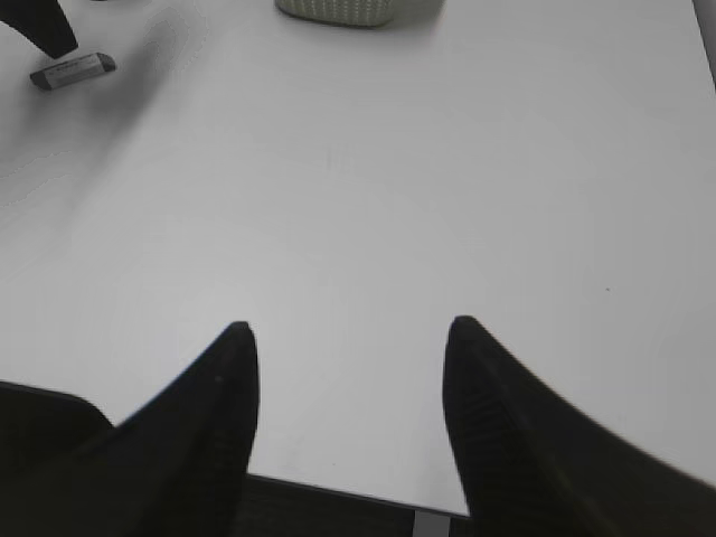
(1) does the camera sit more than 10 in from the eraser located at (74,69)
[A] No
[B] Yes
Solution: B
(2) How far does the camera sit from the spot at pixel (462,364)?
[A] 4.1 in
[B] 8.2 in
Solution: A
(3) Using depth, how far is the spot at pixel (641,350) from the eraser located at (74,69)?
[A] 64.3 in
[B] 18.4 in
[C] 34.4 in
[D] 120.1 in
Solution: B
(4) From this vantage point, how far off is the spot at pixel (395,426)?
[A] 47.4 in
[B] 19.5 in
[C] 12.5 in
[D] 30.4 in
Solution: C
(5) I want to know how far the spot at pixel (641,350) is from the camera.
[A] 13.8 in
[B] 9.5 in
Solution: A
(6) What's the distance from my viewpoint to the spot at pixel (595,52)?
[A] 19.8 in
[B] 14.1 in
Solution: A
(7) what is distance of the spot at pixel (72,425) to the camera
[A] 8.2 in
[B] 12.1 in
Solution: B
